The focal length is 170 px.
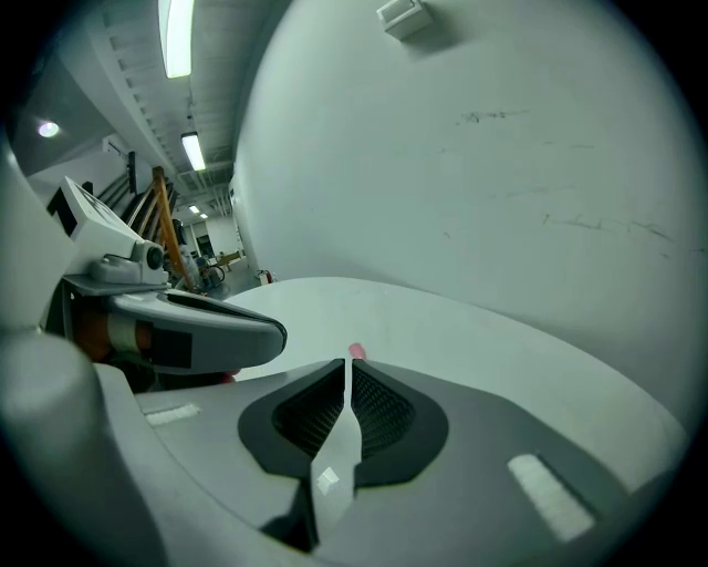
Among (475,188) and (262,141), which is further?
(262,141)

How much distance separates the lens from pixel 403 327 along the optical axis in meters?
0.261

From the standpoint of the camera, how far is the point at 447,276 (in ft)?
0.950

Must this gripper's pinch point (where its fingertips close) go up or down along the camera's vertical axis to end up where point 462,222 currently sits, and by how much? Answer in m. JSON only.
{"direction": "up", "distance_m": 0.146}

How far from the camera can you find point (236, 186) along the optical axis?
224.1cm

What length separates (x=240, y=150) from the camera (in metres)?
1.469

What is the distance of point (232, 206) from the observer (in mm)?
2868

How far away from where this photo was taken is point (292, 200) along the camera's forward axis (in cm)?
71.9

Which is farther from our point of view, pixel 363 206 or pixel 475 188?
pixel 363 206

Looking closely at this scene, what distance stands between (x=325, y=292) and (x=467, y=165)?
392 mm

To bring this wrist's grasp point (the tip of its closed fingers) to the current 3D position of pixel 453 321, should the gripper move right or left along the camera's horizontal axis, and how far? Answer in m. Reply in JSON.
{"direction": "right", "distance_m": 0.175}

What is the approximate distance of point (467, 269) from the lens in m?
0.255

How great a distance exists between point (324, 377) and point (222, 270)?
425.5 cm

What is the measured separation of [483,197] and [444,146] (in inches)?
4.13

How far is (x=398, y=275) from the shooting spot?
1.262 feet

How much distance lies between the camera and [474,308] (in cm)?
26.2

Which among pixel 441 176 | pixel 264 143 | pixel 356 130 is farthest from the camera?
pixel 264 143

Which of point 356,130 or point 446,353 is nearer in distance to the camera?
point 446,353

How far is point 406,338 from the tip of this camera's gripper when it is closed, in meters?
0.162

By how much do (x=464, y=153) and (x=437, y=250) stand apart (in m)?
0.171

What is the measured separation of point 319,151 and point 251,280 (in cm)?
324.1

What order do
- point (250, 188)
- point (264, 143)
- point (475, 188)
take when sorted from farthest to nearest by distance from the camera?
point (250, 188)
point (264, 143)
point (475, 188)

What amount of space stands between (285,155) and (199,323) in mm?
846

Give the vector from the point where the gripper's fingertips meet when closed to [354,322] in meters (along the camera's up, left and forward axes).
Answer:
(-0.025, -0.013, 0.186)

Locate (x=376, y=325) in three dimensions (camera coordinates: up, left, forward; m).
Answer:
(-0.078, -0.043, 0.277)

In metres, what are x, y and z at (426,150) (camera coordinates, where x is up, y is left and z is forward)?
(0.222, -0.130, 0.232)

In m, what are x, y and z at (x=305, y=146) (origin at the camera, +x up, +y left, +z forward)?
(0.469, 0.160, 0.491)
